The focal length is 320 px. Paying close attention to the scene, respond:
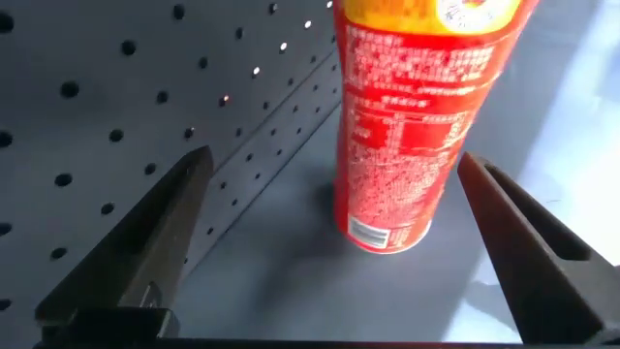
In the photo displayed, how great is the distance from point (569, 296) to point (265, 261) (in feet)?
0.544

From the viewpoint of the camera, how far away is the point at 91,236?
0.441 feet

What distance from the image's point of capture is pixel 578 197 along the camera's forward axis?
0.221 metres

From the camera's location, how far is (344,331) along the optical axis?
185 mm

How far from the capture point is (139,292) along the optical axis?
7.4cm

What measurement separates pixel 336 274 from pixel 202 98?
132mm

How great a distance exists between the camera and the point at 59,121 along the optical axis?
104mm

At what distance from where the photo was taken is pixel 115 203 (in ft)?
0.448

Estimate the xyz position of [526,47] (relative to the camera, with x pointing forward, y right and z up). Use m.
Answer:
(0.314, 0.217, 0.130)

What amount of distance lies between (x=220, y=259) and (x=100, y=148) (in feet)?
0.370

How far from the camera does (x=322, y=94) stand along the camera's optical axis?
24.3cm

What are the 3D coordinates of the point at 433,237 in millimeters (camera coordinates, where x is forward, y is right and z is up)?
(215, 84, -41)

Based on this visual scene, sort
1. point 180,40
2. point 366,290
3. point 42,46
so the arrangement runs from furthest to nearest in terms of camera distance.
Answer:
point 366,290 → point 180,40 → point 42,46

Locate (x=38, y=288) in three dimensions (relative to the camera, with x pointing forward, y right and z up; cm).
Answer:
(12.5, -10.9, -4.4)

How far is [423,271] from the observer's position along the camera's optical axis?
203mm

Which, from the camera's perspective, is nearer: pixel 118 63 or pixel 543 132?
pixel 118 63

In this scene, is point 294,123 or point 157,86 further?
point 294,123

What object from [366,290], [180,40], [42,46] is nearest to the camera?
[42,46]

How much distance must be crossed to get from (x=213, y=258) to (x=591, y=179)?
0.274 m

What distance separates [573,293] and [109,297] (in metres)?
0.102

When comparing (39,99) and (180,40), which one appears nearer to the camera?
(39,99)

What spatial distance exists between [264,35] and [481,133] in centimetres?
19.5

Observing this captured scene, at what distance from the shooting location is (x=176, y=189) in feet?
0.328
